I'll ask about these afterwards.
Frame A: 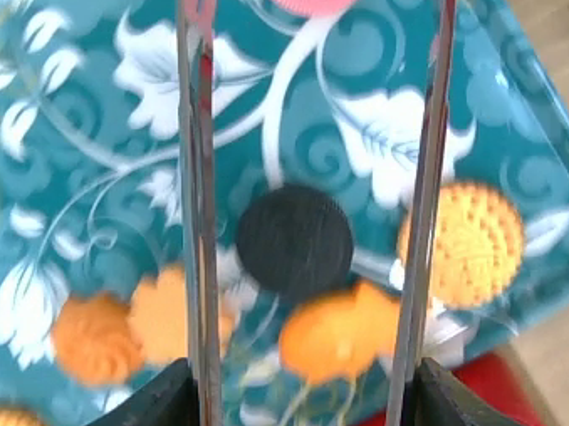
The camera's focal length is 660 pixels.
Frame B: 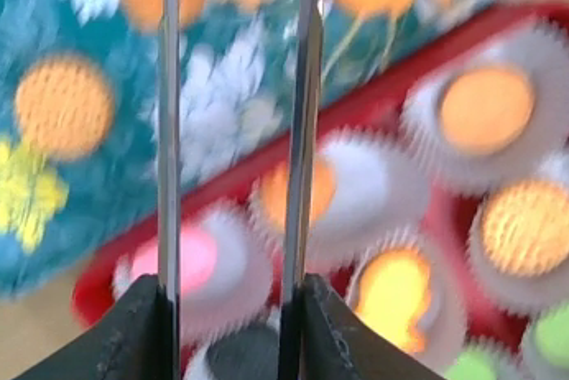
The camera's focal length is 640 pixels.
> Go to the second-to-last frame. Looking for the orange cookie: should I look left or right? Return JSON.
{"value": "right"}
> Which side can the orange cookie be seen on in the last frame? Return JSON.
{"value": "left"}
